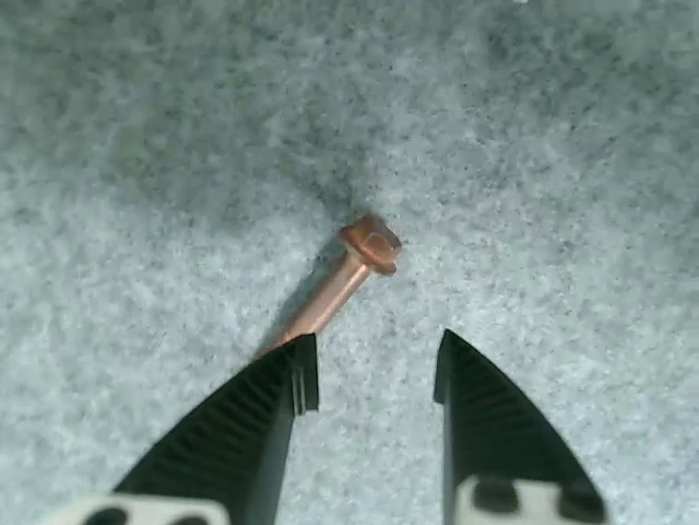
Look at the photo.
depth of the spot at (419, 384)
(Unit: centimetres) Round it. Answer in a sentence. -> Seen from the camera, the spot at (419, 384) lies at a depth of 18 centimetres.
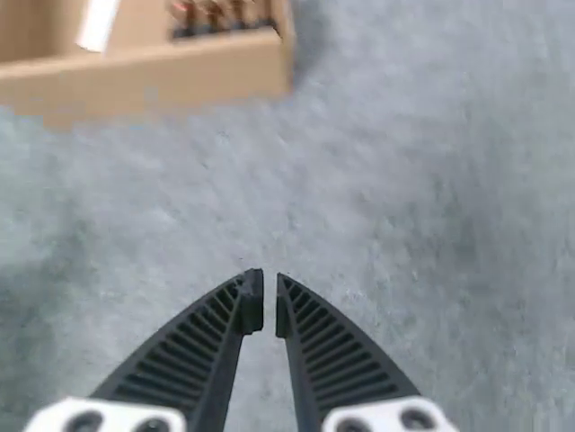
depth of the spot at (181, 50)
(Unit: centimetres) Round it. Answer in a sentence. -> Seen from the camera, the spot at (181, 50) lies at a depth of 23 centimetres.
